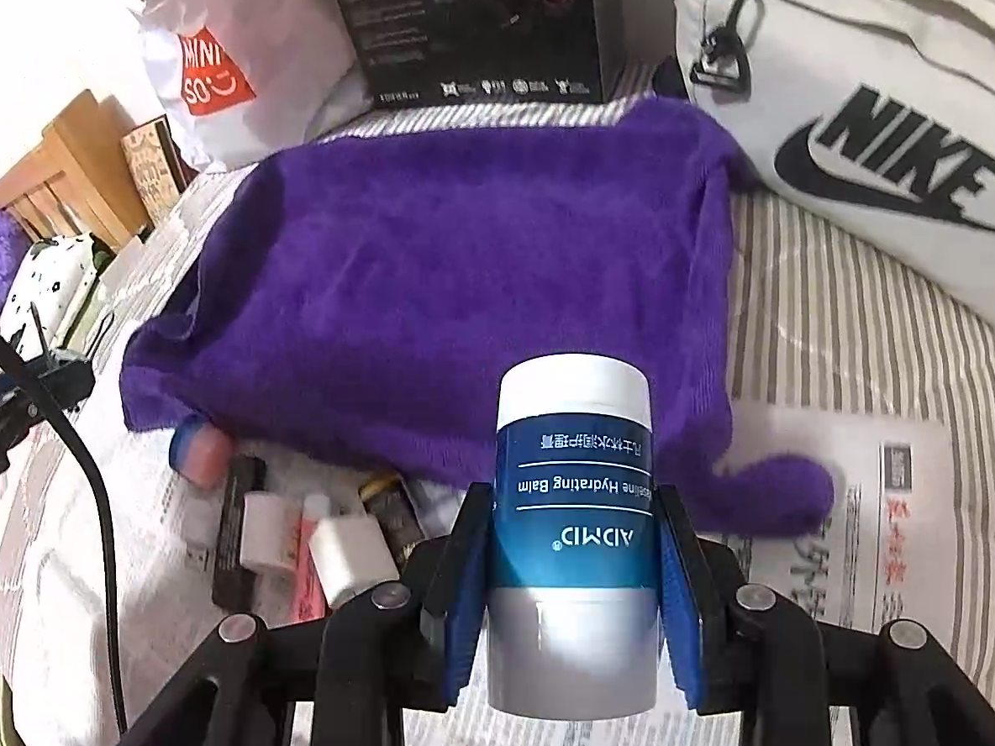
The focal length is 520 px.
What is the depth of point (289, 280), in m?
0.296
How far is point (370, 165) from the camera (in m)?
0.324
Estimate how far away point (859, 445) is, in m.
0.193
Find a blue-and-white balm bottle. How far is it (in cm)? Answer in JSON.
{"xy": [574, 624], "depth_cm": 8.2}
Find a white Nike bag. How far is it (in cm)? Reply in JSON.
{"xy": [929, 78], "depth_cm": 17.0}
